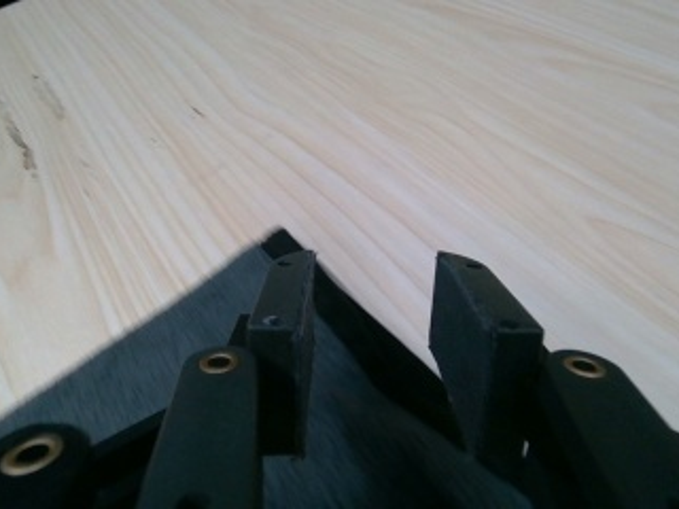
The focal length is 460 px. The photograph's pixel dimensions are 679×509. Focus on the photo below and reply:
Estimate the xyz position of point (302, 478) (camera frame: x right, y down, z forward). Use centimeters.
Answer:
(-0.9, 5.3, 10.9)

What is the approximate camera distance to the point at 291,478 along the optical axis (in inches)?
4.31

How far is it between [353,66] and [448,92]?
5.3cm

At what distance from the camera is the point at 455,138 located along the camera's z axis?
0.200 m

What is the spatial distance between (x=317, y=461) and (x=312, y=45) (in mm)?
218

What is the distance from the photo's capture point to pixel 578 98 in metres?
0.207

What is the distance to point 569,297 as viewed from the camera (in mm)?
152

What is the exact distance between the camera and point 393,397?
12.5 centimetres

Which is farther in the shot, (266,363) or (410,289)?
(410,289)

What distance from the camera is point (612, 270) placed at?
0.513 ft

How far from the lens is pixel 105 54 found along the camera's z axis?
275 millimetres

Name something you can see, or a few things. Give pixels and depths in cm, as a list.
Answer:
- cloth (124, 370): 15.2 cm

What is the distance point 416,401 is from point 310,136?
0.132 meters

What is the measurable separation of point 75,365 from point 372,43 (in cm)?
20.8

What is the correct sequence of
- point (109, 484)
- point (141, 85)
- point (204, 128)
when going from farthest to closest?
point (141, 85), point (204, 128), point (109, 484)

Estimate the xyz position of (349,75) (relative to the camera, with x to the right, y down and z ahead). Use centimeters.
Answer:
(0.5, -9.1, 23.4)

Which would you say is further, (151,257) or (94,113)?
(94,113)

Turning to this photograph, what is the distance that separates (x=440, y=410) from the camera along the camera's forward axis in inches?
4.62
